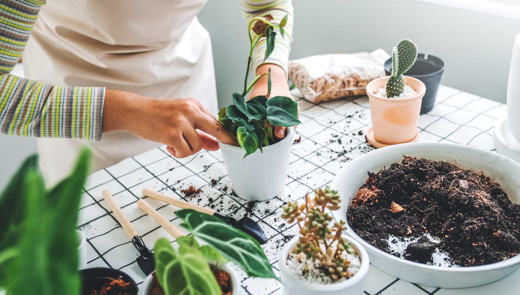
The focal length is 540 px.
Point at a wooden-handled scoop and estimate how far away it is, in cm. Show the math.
Position in the image: (233, 222)
Edge pixels: (142, 189), (264, 233)
Size in pixels = √((264 − 142)² + (233 − 189)²) = 130 px
Real size ≈ 17.2 cm
Distance = focal length × real size / size in pixels = 540 × 17.2 / 130 = 71.4 cm
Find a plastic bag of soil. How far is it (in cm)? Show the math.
Position in the image: (336, 74)
Edge pixels: (292, 81), (383, 66)
Size in pixels = √((383 − 292)² + (81 − 66)²) = 92 px
Real size ≈ 17.6 cm
Distance = focal length × real size / size in pixels = 540 × 17.6 / 92 = 103.3 cm
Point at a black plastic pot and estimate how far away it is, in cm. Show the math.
Position in the image: (426, 75)
Edge pixels: (417, 54), (435, 103)
Size in pixels = √((435 − 417)² + (103 − 54)²) = 52 px
Real size ≈ 9.5 cm
Distance = focal length × real size / size in pixels = 540 × 9.5 / 52 = 98.7 cm
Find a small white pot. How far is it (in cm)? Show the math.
Position in the image: (259, 169)
Edge pixels: (230, 180), (290, 154)
Size in pixels = √((290 − 230)² + (180 − 154)²) = 65 px
Real size ≈ 9.2 cm
Distance = focal length × real size / size in pixels = 540 × 9.2 / 65 = 76.4 cm
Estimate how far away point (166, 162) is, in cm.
89.6
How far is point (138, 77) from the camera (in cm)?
91.9
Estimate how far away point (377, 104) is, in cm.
86.2
